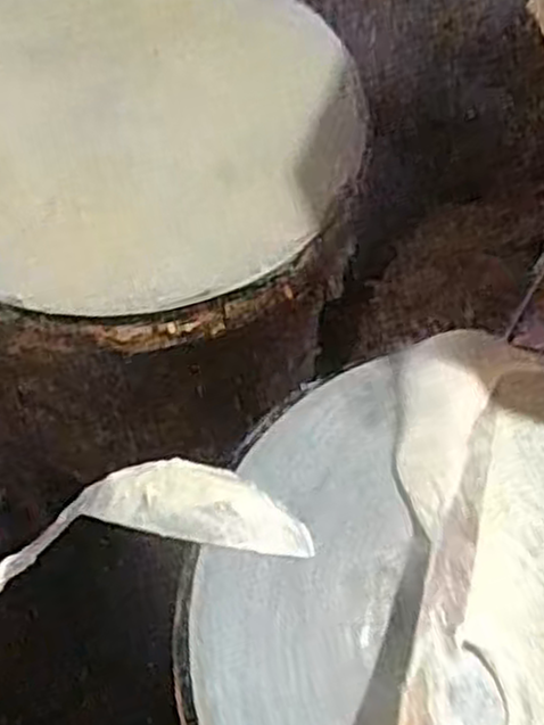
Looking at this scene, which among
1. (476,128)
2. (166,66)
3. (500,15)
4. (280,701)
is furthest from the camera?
(476,128)

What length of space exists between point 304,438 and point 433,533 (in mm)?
108

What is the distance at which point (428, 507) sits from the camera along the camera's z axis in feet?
1.739

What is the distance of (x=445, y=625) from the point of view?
1.590 feet

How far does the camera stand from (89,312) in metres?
0.620

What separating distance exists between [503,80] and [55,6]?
45.0 cm

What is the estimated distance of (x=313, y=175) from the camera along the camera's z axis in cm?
67.5

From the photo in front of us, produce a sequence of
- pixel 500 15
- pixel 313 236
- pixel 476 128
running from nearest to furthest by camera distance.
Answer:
1. pixel 313 236
2. pixel 500 15
3. pixel 476 128

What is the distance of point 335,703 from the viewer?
19.37 inches

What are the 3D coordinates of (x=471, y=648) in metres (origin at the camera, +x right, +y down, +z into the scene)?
(0.115, 0.164, 0.498)

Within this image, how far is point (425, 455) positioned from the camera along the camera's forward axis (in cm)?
54.5

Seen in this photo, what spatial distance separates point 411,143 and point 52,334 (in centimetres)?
54.5

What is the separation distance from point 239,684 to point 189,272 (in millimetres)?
284

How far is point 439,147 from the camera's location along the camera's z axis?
0.995m

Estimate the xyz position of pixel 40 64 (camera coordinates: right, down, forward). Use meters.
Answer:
(-0.189, -0.244, 0.738)

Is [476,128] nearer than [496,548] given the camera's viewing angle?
No

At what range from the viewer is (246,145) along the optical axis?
2.253 ft

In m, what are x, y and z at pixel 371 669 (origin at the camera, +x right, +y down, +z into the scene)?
(0.057, 0.176, 0.500)

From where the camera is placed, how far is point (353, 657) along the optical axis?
0.505 meters

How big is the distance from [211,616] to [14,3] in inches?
21.80

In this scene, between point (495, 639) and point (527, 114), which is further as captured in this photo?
point (527, 114)

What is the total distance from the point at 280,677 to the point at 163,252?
0.306 m

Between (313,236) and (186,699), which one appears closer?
(186,699)
